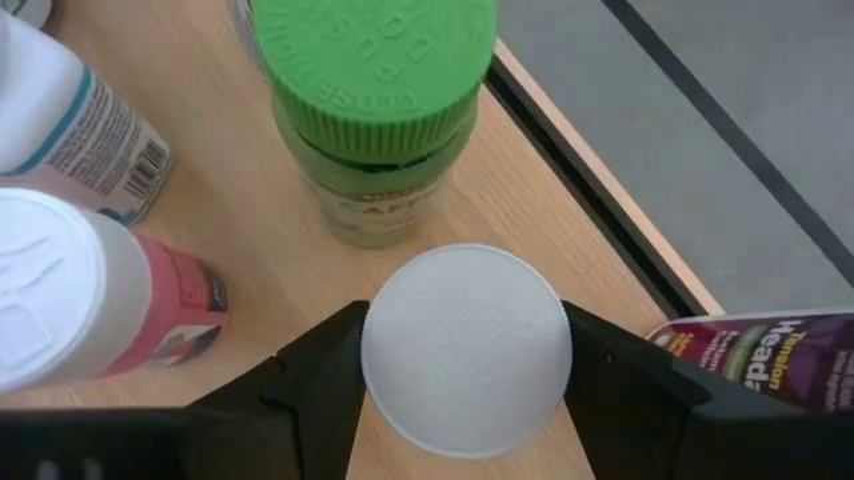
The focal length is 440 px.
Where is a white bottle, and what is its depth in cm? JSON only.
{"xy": [84, 152], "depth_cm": 11.7}
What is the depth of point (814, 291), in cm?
91.2
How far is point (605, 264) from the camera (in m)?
0.17
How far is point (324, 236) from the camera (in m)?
0.16
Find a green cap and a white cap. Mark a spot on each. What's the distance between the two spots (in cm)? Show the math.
Green cap: pixel (378, 62), depth ≈ 7.3 cm
White cap: pixel (75, 274), depth ≈ 7.8 cm
Difference in the image plane ≈ 6.7 cm
Depth difference = 7.8 − 7.3 = 0.5 cm
Total distance = √(difference in the image plane² + depth difference²) = √(6.7² + 0.5²) = 6.7 cm
